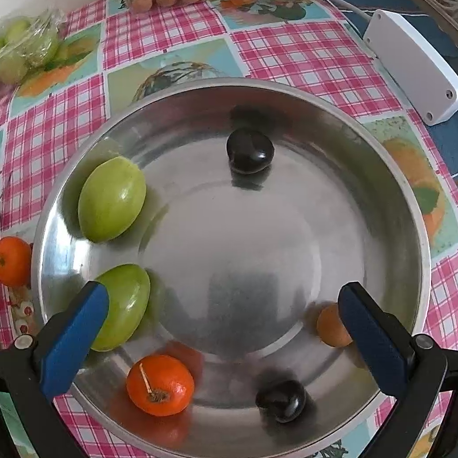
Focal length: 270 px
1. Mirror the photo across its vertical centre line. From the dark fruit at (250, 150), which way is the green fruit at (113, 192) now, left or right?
right
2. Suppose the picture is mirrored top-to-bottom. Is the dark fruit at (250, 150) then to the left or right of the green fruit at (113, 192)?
right
